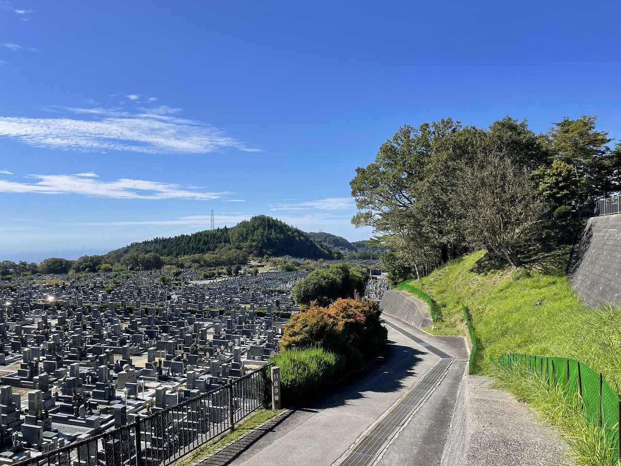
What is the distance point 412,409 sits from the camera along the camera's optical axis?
973 cm

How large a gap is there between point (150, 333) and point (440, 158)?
75.7 ft

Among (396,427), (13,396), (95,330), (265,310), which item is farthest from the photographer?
(265,310)

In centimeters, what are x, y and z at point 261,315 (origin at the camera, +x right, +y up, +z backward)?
(-443, -747, -3478)

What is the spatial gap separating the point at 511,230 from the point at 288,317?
19124 mm

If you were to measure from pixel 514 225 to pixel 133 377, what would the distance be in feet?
64.5

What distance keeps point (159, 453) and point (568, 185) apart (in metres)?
25.1

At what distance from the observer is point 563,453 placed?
15.1 feet

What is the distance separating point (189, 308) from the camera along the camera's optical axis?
37.0 m

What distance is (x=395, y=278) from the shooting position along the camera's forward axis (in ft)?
156

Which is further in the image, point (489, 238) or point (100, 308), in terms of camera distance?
point (100, 308)

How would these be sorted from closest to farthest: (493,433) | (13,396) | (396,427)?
(493,433), (396,427), (13,396)

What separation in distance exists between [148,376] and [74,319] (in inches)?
720

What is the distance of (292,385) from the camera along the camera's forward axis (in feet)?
33.5

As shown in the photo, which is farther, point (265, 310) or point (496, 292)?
point (265, 310)

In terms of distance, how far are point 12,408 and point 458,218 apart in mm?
23743

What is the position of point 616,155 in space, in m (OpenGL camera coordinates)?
(23.78, 6.01, -29.72)

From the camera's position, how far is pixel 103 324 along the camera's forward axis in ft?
96.1

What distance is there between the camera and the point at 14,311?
111ft

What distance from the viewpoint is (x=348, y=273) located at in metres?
39.8

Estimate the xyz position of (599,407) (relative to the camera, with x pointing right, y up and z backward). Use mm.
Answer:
(3392, -2053, -4496)

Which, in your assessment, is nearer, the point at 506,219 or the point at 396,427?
the point at 396,427

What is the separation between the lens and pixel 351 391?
38.2ft
